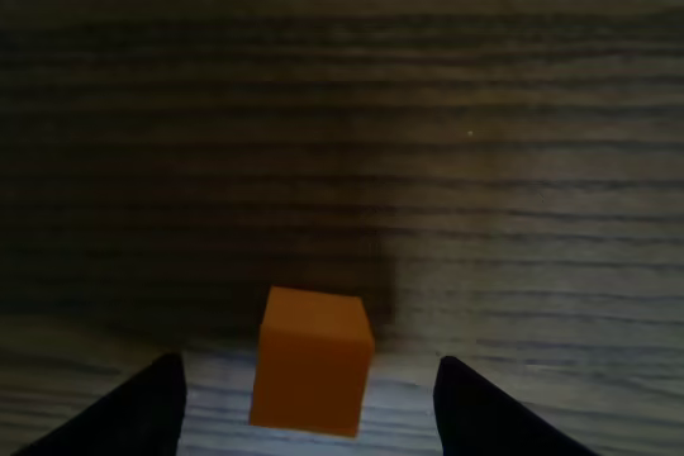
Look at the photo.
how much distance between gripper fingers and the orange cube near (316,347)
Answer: 1.0 cm
